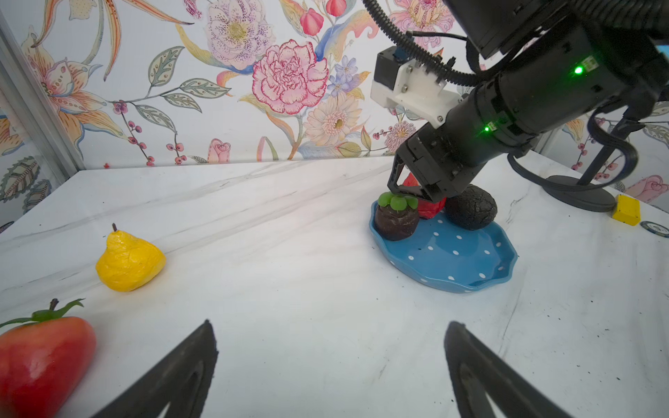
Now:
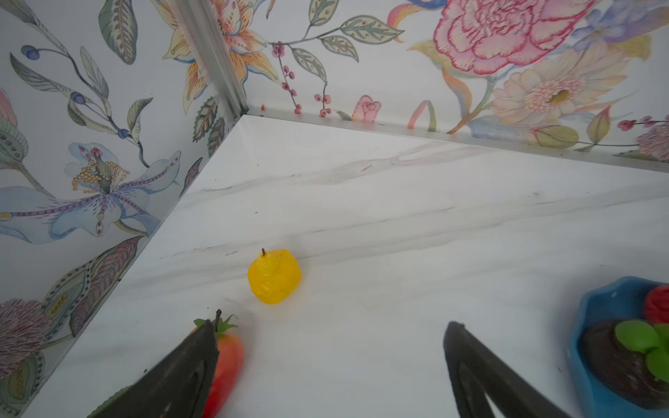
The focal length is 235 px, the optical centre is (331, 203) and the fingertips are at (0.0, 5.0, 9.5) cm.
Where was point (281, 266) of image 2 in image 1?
[139, 243]
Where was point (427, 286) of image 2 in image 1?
[283, 237]
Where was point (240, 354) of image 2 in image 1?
[89, 333]
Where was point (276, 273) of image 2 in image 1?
[132, 248]
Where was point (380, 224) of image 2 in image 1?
[241, 213]
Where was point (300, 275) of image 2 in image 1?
[165, 263]
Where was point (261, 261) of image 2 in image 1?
[112, 238]
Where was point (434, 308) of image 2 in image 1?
[290, 248]
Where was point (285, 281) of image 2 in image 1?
[145, 254]
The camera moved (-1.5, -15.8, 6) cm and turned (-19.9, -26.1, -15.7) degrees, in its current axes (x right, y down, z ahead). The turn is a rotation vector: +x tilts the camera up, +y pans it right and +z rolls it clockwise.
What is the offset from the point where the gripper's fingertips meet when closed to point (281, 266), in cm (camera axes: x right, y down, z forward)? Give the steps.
In image 1: (139, 243)
Lens distortion: small
Corrected for the turn = (139, 243) rotated by (19.9, 26.1, 15.7) degrees = (280, 129)
Disparity in y = 129 − 266 = -137 px
Pixels from centre = 129 − 203 = -74 px
Depth = (focal length × move down − pixels from centre × move ahead) ÷ disparity = (235 × (-15.8) − (-74) × 6) ÷ (-137) = (-3713 − (-444)) ÷ (-137) = -3269 ÷ (-137) = 23.9 cm
Right of the camera ≈ -5.0 cm
Down from the camera ≈ 6.0 cm
From the fingertips = (right, down, depth) − fingertips = (-5.0, 6.0, 23.9) − (0.0, 5.0, 9.5) = (-5.0, 1.0, 14.4) cm
Between the fingers? no
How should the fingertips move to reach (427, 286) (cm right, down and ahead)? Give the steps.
In image 1: (283, 237)
Lens distortion: small
Corrected for the turn = (283, 237) rotated by (19.9, 26.1, 15.7) degrees = (396, 155)
Disparity in y = 155 − 286 = -131 px
Pixels from centre = 155 − 203 = -48 px
Depth = (focal length × move down − pixels from centre × move ahead) ÷ disparity = (235 × (-15.8) − (-48) × 6) ÷ (-131) = (-3713 − (-288)) ÷ (-131) = -3425 ÷ (-131) = 26.1 cm
Right of the camera ≈ 10.6 cm
Down from the camera ≈ 8.6 cm
From the fingertips = (right, down, depth) − fingertips = (10.6, 8.6, 26.1) − (0.0, 5.0, 9.5) = (10.6, 3.6, 16.6) cm
Between the fingers? no
